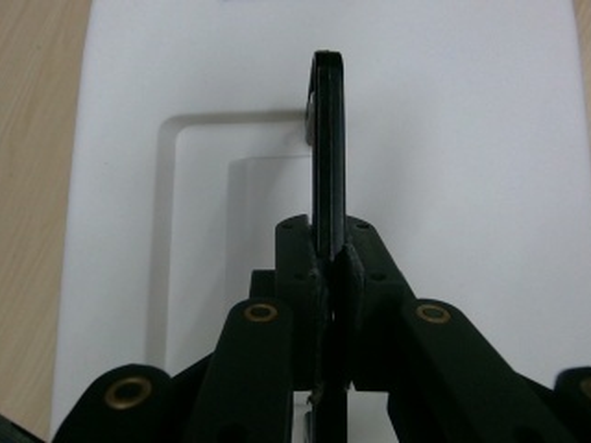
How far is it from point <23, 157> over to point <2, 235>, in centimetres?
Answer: They're about 7.6 cm apart.
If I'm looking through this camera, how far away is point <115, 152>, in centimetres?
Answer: Estimated at 13.1 cm.
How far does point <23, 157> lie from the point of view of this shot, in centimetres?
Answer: Around 37.6 cm.
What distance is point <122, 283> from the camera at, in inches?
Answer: About 4.9 in from the camera.
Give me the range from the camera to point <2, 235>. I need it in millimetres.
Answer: The depth is 368 mm.
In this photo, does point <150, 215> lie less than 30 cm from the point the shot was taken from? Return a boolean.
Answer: true
